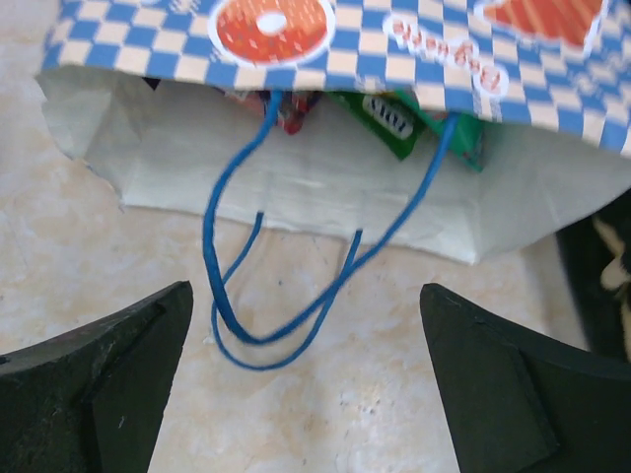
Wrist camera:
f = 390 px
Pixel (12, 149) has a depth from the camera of 12 in.
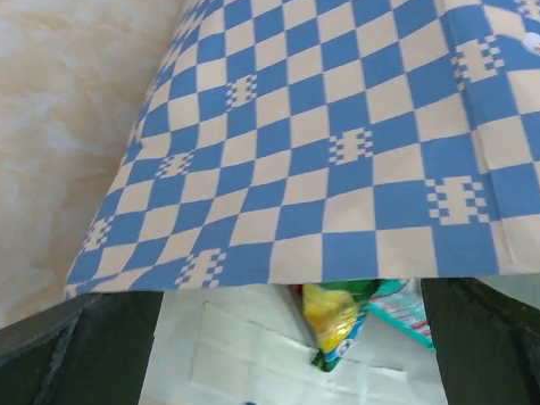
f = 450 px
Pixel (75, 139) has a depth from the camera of 8 in.
